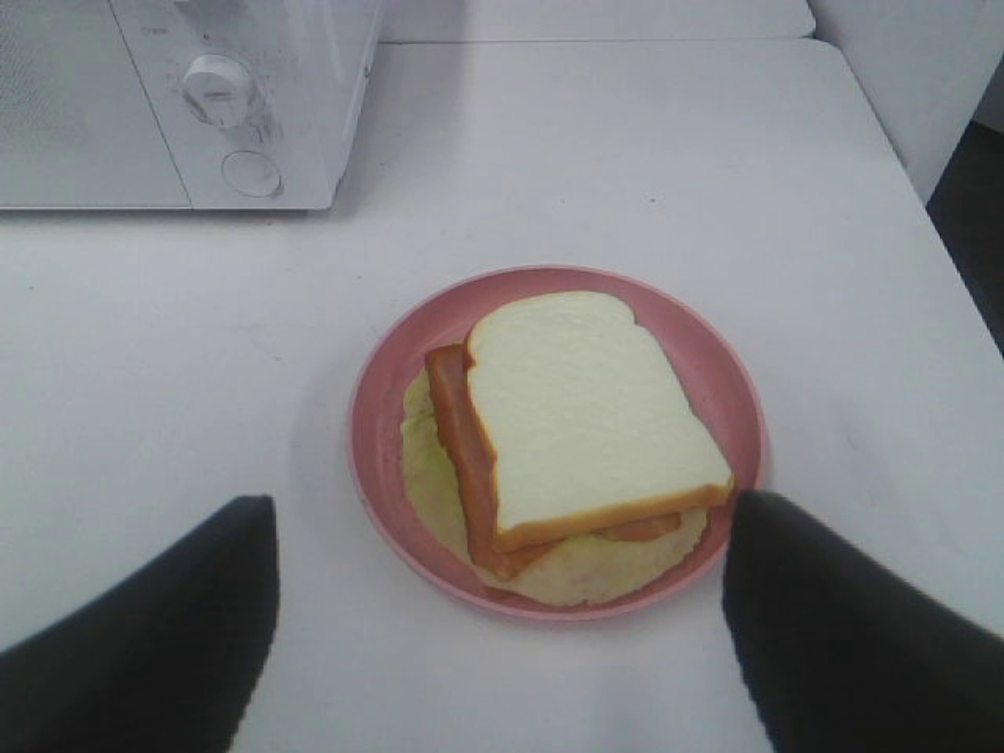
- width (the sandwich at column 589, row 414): 0.139 metres
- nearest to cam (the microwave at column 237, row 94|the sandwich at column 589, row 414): the sandwich
